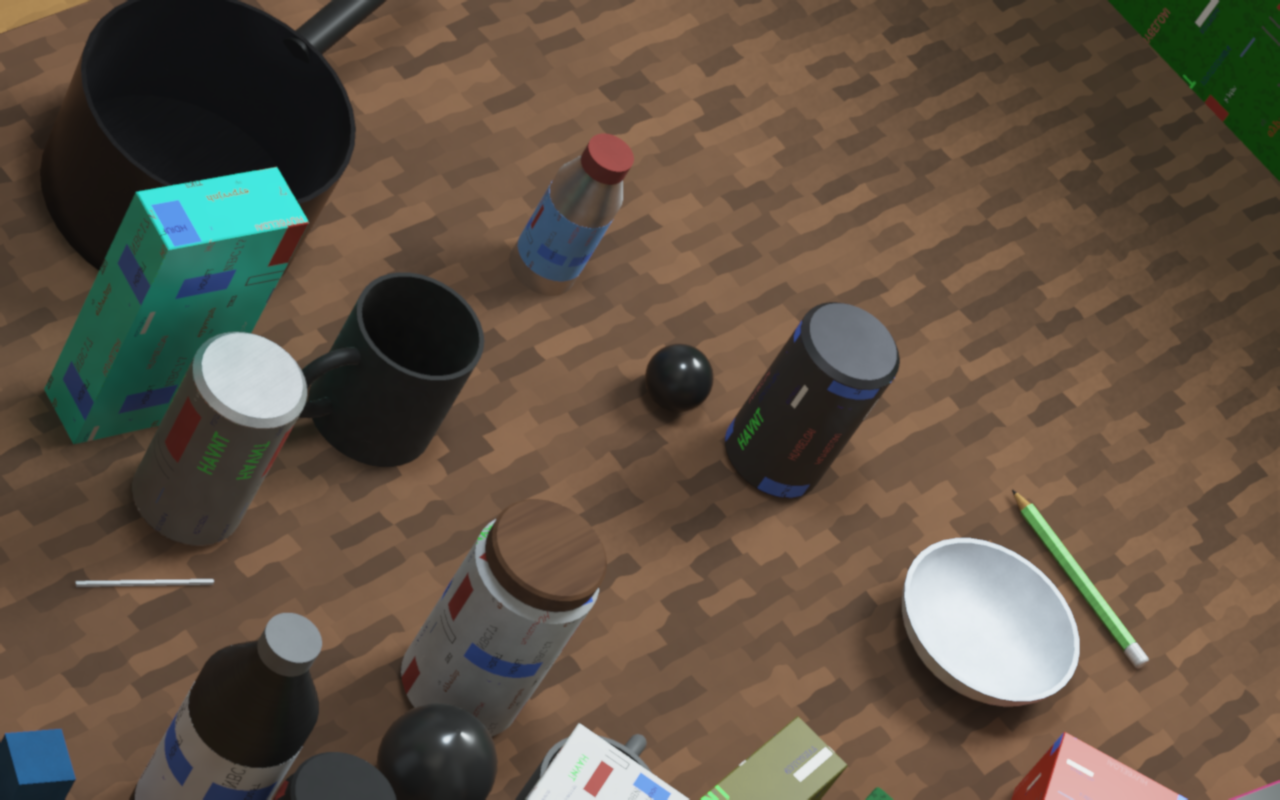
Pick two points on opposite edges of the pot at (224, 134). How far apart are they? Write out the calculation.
Actual size ≈ 17.9 cm
Endpoints: (52, 129), (354, 139)
Size in the image = √((354 - 52)² + (139 - 129)²) = 302 px
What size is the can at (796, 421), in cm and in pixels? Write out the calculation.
Actual size ≈ 13.2 cm
Endpoints: (753, 485), (871, 315)
Size in the image = √((871 - 753)² + (485 - 315)²) = 207 px
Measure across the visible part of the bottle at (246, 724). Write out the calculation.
Actual size ≈ 6.4 cm
Endpoints: (188, 692), (297, 753)
Size in the image = √((297 - 188)² + (753 - 692)²) = 125 px
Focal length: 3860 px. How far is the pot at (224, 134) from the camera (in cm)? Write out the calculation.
Depth = focal length · actual size / size in the image = 3860 · 17.9 / 302 = 228.8 cm
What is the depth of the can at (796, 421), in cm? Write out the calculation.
Depth = focal length · actual size / size in the image = 3860 · 13.2 / 207 = 246.1 cm
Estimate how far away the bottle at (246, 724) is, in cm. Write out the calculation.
Depth = focal length · actual size / size in the image = 3860 · 6.4 / 125 = 197.6 cm
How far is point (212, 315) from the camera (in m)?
2.163
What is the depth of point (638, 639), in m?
2.286
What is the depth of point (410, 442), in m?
2.276
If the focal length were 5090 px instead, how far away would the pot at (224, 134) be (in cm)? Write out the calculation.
Depth = focal length · actual size / size in the image = 5090 · 17.9 / 302 = 301.7 cm
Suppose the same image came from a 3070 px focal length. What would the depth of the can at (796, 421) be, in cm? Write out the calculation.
Depth = focal length · actual size / size in the image = 3070 · 13.2 / 207 = 195.8 cm
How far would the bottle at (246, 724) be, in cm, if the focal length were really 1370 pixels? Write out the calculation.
Depth = focal length · actual size / size in the image = 1370 · 6.4 / 125 = 70.1 cm
